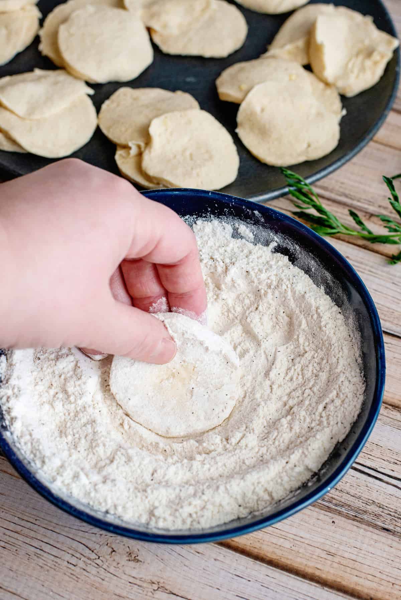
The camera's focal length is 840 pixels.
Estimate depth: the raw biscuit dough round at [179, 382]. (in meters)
0.419
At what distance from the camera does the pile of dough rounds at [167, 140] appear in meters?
0.534
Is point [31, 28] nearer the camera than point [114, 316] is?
no
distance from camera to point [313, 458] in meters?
0.385
